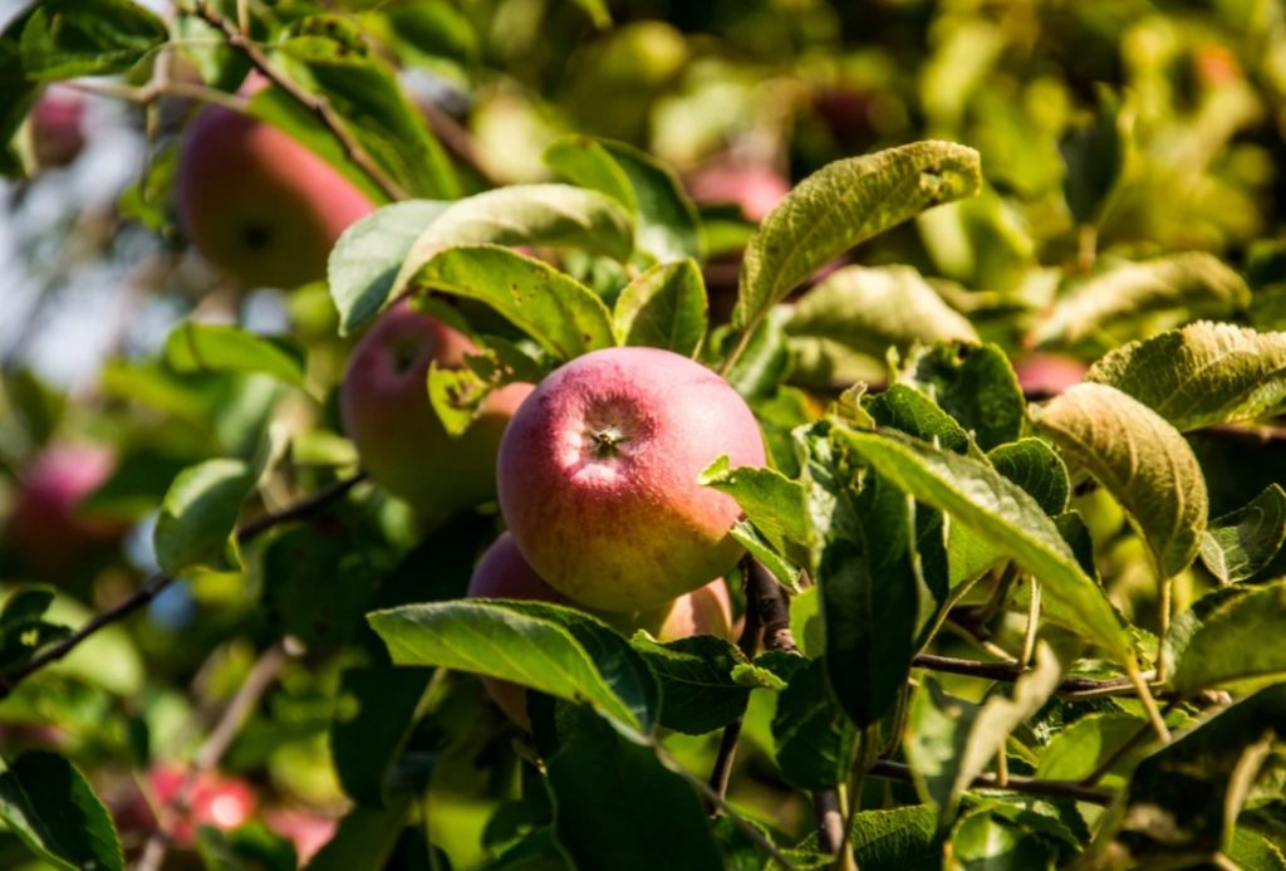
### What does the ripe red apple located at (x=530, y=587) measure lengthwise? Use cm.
Approximately 7.8 cm.

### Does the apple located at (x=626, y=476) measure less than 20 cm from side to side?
Yes

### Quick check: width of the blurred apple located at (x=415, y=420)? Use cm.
6.8 cm wide.

